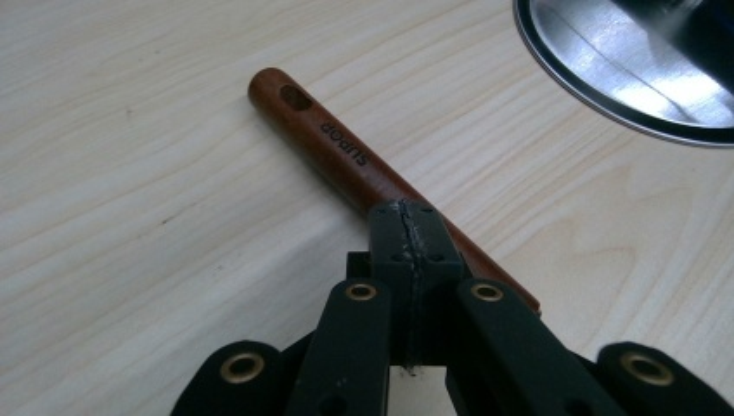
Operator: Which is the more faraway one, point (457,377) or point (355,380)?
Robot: Point (457,377).
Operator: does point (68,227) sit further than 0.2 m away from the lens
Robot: No.
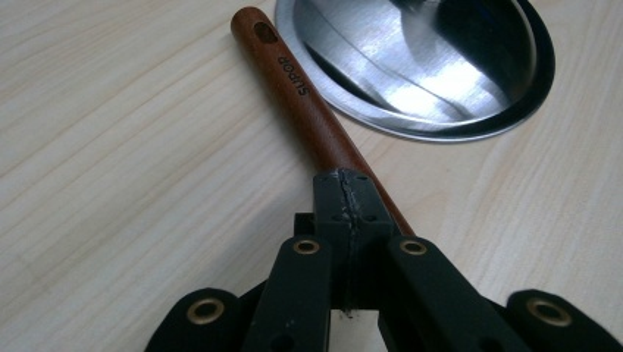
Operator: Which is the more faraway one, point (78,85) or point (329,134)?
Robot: Point (78,85).
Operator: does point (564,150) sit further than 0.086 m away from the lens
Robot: Yes.
